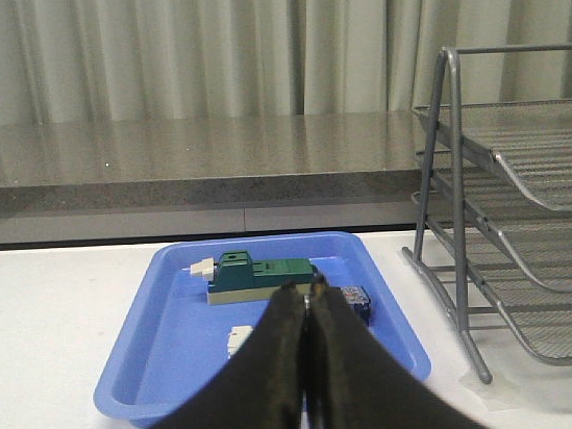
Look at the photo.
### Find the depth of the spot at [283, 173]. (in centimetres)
74.6 centimetres, roughly.

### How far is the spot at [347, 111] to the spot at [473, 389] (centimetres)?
I get 96.8 centimetres.

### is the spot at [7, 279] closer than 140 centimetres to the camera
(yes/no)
yes

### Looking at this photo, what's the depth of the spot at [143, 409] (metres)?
Around 0.381 metres.

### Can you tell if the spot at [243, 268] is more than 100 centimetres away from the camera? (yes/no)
no

